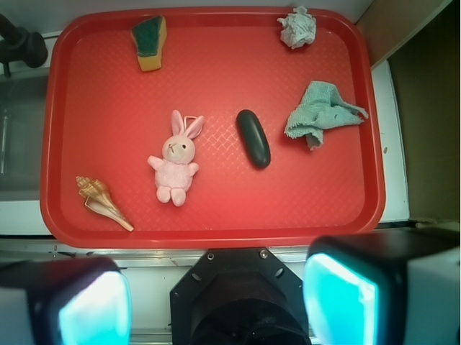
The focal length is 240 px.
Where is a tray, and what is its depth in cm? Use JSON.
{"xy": [50, 144], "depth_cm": 29.3}
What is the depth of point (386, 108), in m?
0.33
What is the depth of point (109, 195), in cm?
28.9
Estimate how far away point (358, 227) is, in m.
0.29
